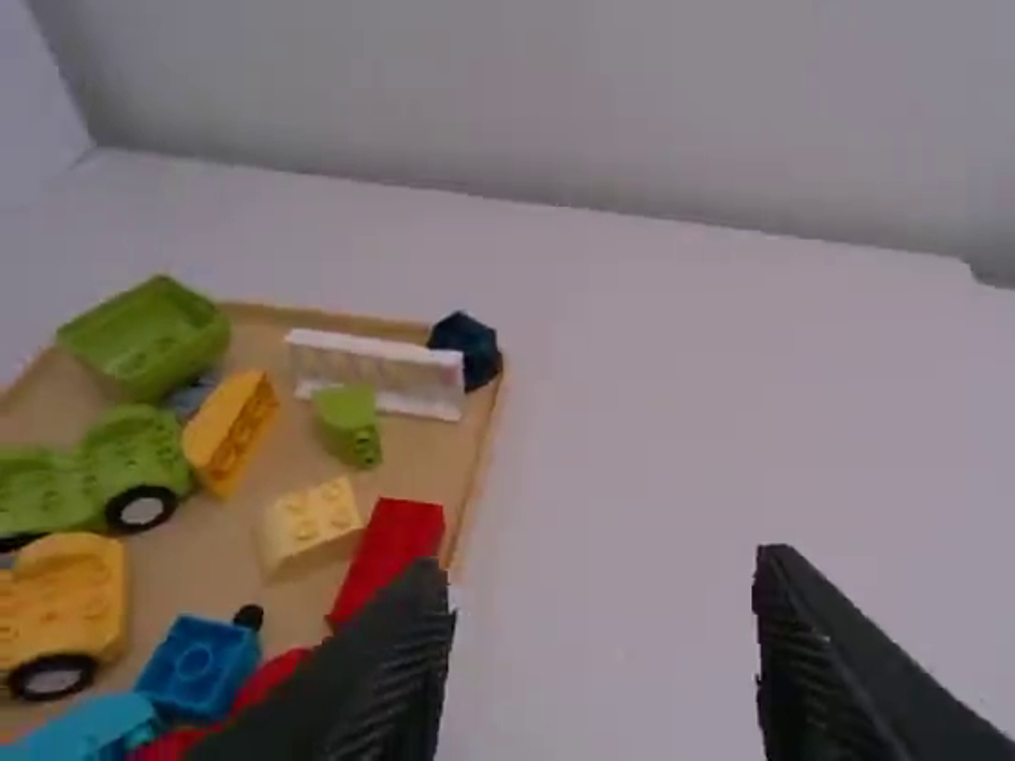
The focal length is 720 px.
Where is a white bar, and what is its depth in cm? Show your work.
Location: (375, 374)
Endpoints: (291, 360), (463, 388)
Apparent size = sqrt((463 - 291)^2 + (388 - 360)^2) = 174 px
Actual size: about 9.6 cm
Depth = focal length * actual size / apparent size = 720 * 9.6 / 174 = 39.7 cm
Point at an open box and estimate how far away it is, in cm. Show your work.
Location: (149, 335)
Endpoints: (119, 295), (178, 388)
Apparent size = sqrt((178 - 119)^2 + (388 - 295)^2) = 110 px
Actual size: about 6.2 cm
Depth = focal length * actual size / apparent size = 720 * 6.2 / 110 = 40.6 cm
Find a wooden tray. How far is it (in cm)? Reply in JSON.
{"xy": [480, 434], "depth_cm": 39.9}
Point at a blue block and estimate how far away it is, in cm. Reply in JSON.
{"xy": [198, 672], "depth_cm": 27.5}
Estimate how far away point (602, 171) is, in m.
0.579
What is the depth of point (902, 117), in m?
0.518
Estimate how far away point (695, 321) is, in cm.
48.3
